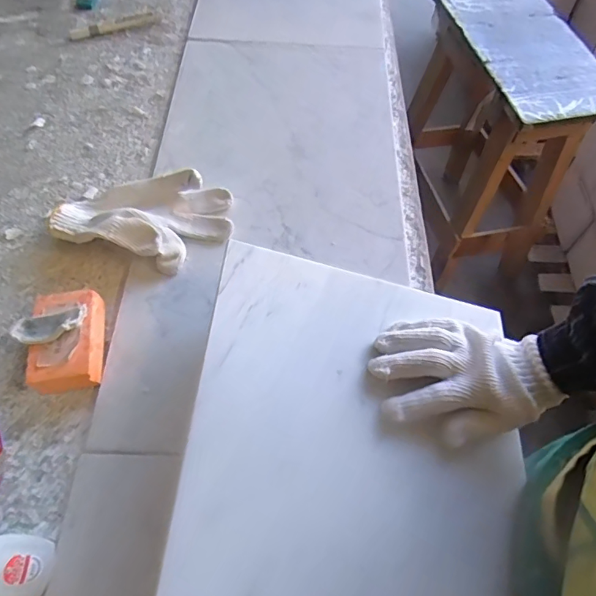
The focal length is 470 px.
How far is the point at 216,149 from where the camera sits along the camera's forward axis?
1.977ft

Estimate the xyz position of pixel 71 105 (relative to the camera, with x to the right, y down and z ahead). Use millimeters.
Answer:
(-305, -260, 640)

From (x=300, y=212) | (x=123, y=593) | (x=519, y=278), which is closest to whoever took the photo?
(x=123, y=593)

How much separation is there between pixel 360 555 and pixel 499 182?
1297 mm

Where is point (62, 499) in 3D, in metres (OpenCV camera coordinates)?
(-0.200, 0.171, 0.401)

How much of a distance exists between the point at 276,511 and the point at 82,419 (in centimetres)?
20.8

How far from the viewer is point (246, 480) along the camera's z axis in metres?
0.344

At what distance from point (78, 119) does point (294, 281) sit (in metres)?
0.408

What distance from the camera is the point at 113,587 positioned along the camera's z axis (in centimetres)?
36.3

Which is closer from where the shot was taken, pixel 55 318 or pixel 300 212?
pixel 55 318

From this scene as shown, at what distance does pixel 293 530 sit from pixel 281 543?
12 mm

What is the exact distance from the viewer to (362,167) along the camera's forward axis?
1.957ft

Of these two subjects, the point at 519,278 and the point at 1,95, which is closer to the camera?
the point at 1,95

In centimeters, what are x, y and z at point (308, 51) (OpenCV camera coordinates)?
(1.6, -37.3, 71.5)

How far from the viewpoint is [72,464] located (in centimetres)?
41.2

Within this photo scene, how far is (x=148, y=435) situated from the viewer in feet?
1.374

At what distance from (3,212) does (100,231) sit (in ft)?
0.517

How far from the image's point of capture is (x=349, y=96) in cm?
66.4

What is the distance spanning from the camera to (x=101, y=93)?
65.6 centimetres

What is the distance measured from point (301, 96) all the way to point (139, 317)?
0.384 m

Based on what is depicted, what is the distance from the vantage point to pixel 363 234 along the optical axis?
1.775ft

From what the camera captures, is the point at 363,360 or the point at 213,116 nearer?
the point at 363,360

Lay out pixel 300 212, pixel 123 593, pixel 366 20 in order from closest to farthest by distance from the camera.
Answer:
pixel 123 593 → pixel 300 212 → pixel 366 20
